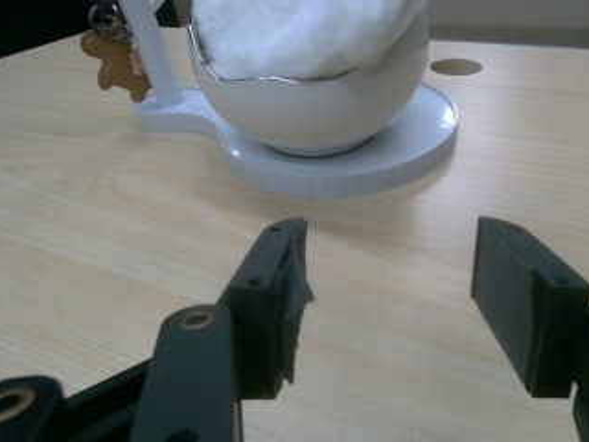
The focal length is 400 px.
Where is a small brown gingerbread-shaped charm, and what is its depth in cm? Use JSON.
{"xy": [120, 72], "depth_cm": 29.8}
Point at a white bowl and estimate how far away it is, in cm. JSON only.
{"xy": [313, 116], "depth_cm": 19.7}
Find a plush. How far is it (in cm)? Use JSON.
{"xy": [288, 39], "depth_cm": 18.2}
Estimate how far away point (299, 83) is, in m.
0.183
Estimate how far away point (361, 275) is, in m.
0.185
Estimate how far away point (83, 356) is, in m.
0.160
